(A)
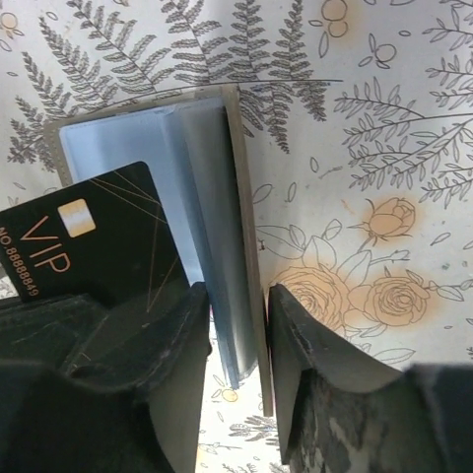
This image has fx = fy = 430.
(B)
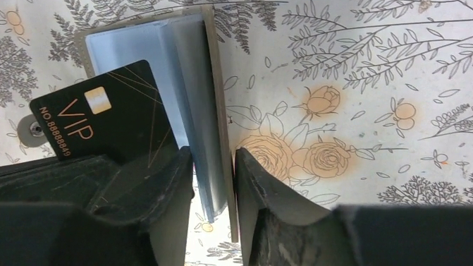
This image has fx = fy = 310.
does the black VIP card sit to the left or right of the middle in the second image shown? left
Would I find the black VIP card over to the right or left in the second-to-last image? left
